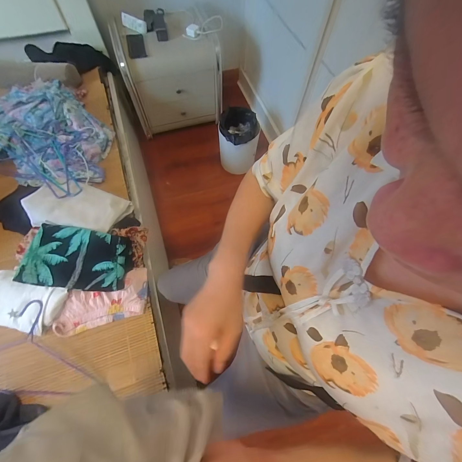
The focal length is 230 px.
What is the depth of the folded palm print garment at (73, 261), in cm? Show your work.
Endpoints: (21, 257), (133, 267)
Physical span: about 30.9 cm
Apparent span = sqrt((133 - 21)^2 + (267 - 257)^2) = 112 px
Distance from the camera = focal length * physical span / apparent span = 230 * 30.9 / 112 = 63.5 cm
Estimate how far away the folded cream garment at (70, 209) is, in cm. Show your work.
Endpoints: (21, 202), (133, 210)
Physical span: about 34.4 cm
Apparent span = sqrt((133 - 21)^2 + (210 - 202)^2) = 112 px
Distance from the camera = focal length * physical span / apparent span = 230 * 34.4 / 112 = 70.6 cm
